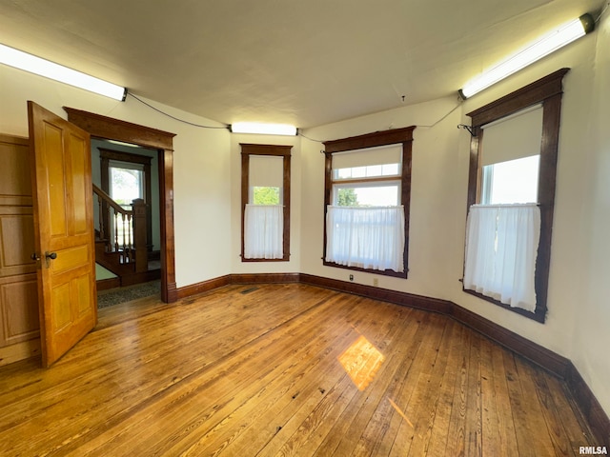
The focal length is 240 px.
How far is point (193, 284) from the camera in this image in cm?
385

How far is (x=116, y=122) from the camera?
9.71 feet

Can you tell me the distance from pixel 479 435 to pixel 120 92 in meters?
4.60

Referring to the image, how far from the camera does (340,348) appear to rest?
2.43m

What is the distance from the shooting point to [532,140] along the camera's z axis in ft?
7.39

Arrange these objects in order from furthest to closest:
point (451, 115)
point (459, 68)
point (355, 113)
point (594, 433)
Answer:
1. point (355, 113)
2. point (451, 115)
3. point (459, 68)
4. point (594, 433)

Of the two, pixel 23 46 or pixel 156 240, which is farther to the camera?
pixel 156 240

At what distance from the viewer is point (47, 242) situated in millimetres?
2072

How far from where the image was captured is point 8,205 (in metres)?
2.12

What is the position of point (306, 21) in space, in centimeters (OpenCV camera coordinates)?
(1, -158, 185)

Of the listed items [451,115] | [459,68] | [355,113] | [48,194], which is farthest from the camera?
[355,113]

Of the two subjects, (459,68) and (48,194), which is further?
(459,68)

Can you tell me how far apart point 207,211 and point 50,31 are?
247 cm

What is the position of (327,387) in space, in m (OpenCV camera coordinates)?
(0.17, 1.24, 1.90)

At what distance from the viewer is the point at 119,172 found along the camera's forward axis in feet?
18.4

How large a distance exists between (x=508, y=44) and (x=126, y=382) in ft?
14.1

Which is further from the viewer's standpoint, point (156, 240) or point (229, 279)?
point (156, 240)

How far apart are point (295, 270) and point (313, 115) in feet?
8.80

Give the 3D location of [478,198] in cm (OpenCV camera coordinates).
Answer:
(199, -34, 279)

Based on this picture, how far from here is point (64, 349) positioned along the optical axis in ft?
7.39

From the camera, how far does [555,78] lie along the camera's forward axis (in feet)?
6.73

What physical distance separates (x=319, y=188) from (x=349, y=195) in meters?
0.55

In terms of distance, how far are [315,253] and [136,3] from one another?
3636 mm
